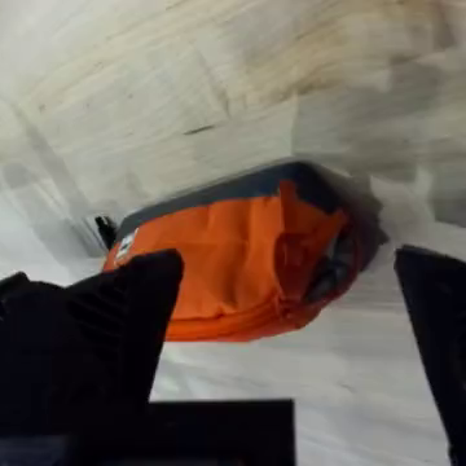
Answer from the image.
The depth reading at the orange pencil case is 22 centimetres.
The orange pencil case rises 9 centimetres from the table.
